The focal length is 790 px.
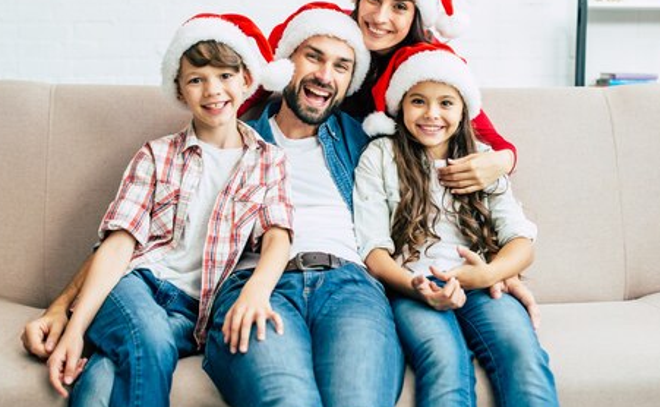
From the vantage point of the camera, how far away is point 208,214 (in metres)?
1.61

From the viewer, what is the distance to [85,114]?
1.88 meters

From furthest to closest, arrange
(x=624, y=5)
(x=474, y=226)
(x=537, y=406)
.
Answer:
1. (x=624, y=5)
2. (x=474, y=226)
3. (x=537, y=406)

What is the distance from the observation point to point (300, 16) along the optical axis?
6.35 feet

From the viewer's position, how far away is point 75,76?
379cm

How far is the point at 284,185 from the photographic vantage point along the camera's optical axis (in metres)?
1.65

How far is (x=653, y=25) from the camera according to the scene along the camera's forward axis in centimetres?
390

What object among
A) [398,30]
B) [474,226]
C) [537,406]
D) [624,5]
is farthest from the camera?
[624,5]

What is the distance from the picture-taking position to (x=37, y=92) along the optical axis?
190 centimetres

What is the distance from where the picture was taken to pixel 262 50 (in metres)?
1.87

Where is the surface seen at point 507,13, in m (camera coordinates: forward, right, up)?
(3.87, 0.87, 0.93)

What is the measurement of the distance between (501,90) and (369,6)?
1.36 ft

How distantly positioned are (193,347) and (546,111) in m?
1.08

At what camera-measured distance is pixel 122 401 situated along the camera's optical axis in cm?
125

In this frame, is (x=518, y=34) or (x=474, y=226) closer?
(x=474, y=226)

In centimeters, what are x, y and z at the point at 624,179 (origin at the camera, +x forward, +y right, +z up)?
(194, 72, 6)

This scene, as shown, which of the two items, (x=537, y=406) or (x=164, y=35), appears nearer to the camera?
(x=537, y=406)

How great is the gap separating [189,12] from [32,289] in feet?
7.57

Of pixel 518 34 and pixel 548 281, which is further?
pixel 518 34

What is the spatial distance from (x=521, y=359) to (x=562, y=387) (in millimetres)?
98

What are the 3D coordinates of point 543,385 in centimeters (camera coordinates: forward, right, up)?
(134, 36, -31)

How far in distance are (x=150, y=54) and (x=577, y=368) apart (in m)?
2.91

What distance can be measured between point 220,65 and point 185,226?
1.14 ft
